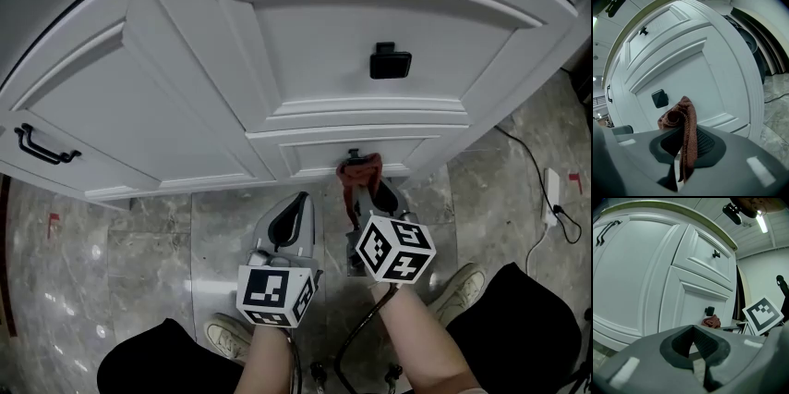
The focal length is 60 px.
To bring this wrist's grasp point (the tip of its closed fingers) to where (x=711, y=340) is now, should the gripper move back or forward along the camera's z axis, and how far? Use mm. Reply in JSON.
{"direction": "back", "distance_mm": 50}

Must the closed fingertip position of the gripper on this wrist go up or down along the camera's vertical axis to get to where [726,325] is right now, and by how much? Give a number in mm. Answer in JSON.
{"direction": "down", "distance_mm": 96}

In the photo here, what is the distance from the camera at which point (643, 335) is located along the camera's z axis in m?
0.103

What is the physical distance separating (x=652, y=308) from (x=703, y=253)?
0.232 m

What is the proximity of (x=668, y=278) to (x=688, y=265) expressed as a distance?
0.067 m

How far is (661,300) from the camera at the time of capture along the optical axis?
0.411ft

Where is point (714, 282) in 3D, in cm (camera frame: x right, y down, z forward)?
(8.3, -5.0, 19.5)

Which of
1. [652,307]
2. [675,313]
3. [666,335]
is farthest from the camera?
[675,313]

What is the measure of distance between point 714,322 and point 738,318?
73.48 inches

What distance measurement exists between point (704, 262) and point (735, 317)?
190.2 cm

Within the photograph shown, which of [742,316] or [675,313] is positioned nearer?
[675,313]

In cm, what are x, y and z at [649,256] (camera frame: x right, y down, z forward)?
(-10.4, -9.9, 11.0)

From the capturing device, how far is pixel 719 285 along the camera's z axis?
0.673ft

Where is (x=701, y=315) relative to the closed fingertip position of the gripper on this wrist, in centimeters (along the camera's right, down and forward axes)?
(2.3, 0.8, 6.9)

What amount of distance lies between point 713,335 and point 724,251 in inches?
13.90

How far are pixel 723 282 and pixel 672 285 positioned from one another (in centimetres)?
19.7

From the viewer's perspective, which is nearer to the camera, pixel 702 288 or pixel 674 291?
pixel 674 291

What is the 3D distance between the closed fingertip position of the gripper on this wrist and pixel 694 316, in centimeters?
5.8

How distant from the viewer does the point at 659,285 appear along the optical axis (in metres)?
0.122

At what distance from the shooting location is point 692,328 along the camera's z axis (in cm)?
10.0

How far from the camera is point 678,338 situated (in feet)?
0.220

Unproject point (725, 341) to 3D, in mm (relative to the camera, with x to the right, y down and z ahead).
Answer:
(39, 51, 48)

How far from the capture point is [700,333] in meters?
0.083

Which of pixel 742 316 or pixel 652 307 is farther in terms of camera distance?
pixel 742 316

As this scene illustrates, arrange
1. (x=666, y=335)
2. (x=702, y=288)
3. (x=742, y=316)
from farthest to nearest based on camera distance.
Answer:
(x=742, y=316)
(x=702, y=288)
(x=666, y=335)

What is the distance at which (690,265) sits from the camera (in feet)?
0.494

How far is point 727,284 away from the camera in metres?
0.228
